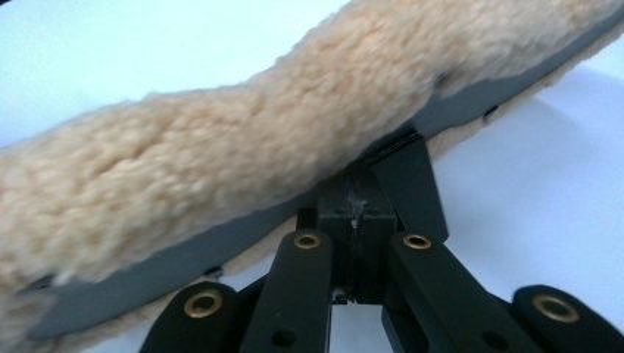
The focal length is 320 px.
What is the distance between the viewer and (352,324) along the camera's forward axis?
0.153 meters

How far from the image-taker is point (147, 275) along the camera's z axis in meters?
0.084

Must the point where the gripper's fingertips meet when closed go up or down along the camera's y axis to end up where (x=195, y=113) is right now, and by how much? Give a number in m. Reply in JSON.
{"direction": "up", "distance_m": 0.020}

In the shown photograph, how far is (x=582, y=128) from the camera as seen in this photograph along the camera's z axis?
19.7cm

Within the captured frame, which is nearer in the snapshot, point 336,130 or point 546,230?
point 336,130

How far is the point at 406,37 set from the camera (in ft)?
0.252

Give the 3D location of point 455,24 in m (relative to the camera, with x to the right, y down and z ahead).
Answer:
(0.036, -0.038, 0.079)

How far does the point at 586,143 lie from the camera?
0.629 feet

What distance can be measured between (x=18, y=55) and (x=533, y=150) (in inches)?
16.47

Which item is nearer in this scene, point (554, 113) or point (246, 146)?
point (246, 146)

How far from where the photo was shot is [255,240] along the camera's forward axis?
0.371 ft

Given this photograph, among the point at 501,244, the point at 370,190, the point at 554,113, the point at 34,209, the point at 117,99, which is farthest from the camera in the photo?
the point at 117,99

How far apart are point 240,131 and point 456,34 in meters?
0.058

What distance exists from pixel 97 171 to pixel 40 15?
1.226 ft

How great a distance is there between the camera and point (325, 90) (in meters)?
0.077

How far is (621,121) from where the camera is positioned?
0.649 feet

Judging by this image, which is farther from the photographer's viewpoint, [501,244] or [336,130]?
[501,244]

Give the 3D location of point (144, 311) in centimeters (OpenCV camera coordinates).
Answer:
(-5.1, 4.2, 9.8)

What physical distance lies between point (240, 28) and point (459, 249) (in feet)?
0.807

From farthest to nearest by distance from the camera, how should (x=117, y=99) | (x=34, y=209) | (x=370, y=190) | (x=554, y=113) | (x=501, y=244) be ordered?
(x=117, y=99) → (x=554, y=113) → (x=501, y=244) → (x=370, y=190) → (x=34, y=209)

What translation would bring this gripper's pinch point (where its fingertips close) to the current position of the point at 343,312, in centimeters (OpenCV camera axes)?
(0.7, 6.0, 4.3)

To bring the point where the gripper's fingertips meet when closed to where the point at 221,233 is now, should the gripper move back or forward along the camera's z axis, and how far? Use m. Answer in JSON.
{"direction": "back", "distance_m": 0.023}

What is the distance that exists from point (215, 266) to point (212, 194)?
0.168 feet

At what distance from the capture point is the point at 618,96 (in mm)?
208

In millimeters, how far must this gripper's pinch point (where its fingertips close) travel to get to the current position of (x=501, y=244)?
109

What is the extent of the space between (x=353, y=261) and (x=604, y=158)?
0.195 metres

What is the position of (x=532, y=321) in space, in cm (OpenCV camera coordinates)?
(3.7, 2.5, 5.4)
